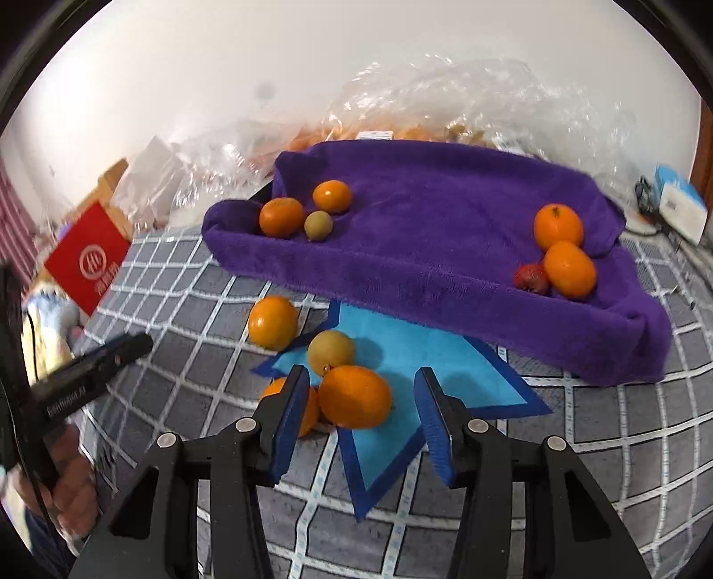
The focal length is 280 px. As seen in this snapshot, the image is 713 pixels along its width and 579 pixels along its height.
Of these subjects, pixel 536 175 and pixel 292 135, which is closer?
pixel 536 175

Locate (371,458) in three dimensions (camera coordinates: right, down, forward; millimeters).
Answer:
(5, 76, 119)

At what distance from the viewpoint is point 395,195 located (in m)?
0.252

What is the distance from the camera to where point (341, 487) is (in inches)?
4.33

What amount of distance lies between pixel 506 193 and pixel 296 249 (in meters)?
0.211

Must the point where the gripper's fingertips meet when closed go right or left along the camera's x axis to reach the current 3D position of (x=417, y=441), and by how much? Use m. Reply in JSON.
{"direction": "right", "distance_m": 0.026}

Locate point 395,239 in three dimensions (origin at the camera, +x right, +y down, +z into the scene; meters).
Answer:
(0.025, -0.049, 0.210)

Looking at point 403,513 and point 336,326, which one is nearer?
point 403,513

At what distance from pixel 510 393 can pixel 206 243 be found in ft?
0.831

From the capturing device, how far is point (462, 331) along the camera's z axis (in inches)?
5.89

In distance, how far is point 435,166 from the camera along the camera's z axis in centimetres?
27.0

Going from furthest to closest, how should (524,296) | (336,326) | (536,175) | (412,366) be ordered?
(536,175) → (336,326) → (412,366) → (524,296)

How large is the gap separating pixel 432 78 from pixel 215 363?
0.422 m

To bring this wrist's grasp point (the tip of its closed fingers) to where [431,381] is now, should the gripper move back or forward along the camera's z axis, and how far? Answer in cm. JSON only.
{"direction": "back", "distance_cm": 2.8}

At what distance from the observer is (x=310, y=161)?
11.45 inches

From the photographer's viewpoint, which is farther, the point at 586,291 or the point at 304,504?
the point at 586,291

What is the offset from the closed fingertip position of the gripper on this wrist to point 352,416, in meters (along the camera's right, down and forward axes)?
(-0.006, 0.014, -0.014)

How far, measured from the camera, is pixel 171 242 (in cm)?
27.9

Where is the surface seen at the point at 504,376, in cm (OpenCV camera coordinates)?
(7.7, 4.0, 13.2)

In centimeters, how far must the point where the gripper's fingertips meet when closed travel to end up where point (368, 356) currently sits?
2.8

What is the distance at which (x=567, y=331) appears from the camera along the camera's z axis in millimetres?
113

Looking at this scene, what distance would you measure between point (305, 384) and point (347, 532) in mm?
76

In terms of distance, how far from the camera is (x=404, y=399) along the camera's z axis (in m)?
0.137

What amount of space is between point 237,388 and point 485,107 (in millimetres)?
413

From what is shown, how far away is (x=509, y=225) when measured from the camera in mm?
202

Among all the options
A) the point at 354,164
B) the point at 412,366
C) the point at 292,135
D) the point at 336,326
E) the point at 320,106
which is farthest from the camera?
the point at 320,106

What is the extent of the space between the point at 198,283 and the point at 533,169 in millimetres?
352
